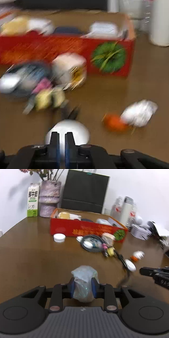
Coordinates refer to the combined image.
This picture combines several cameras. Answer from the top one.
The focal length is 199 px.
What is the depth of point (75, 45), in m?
0.317
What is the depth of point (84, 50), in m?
0.318
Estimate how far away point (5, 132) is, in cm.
23.1
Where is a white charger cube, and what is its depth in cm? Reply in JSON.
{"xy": [70, 68], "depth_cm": 28.8}
